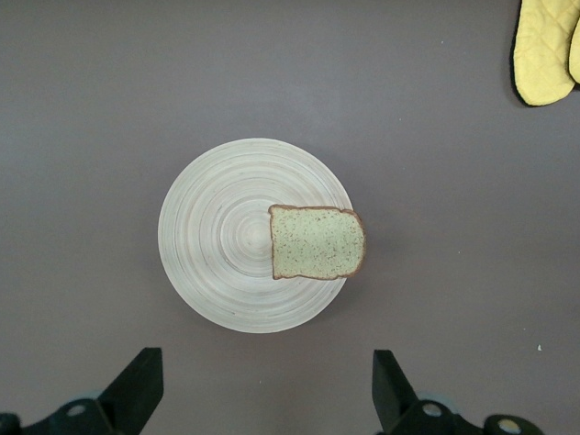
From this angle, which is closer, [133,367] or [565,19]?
[133,367]

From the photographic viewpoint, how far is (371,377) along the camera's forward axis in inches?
23.86

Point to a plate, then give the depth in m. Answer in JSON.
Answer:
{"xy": [225, 273], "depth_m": 0.568}

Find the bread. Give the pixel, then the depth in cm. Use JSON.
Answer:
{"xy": [317, 241], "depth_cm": 52.8}

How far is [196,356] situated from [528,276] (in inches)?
22.50

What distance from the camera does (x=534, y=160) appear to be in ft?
1.822

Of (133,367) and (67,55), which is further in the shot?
(67,55)

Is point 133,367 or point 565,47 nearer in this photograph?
point 133,367

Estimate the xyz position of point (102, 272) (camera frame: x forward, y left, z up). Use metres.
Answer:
(0.581, 0.308, -0.090)

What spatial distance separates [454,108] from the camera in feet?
1.793

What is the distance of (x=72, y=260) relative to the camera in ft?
1.896

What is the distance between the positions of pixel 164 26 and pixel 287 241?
37.0cm

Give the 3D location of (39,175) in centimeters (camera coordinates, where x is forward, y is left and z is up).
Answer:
(55.9, 39.5, 6.6)

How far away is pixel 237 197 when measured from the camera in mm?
553

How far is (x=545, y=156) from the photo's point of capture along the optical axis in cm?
55.4

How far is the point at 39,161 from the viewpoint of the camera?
55.6 centimetres

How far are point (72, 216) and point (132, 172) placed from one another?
123 mm

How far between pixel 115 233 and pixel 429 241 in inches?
20.02

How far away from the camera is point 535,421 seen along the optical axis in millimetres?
619
